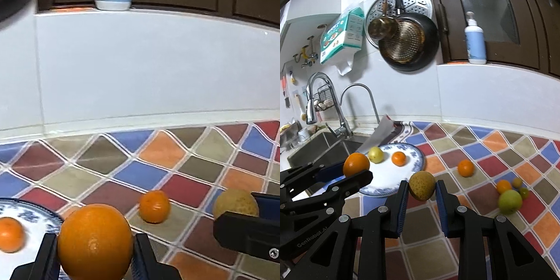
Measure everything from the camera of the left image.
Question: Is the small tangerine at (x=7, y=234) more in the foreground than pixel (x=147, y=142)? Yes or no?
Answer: yes

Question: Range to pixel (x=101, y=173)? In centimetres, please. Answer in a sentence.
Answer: In this image, the depth of pixel (x=101, y=173) is roughly 44.6 centimetres.

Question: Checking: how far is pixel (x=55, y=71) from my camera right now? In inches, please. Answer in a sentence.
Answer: The camera is separated from pixel (x=55, y=71) by 17.0 inches.

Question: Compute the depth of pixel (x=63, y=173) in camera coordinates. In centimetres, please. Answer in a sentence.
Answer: Measured from the camera, pixel (x=63, y=173) is 43.5 centimetres away.

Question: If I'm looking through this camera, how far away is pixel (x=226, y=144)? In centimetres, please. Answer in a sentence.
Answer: From the lens, pixel (x=226, y=144) is about 55.0 centimetres away.

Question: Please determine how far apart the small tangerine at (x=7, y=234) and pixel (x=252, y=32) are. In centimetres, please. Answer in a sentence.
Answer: The Euclidean distance from the small tangerine at (x=7, y=234) to pixel (x=252, y=32) measures 56.0 centimetres.

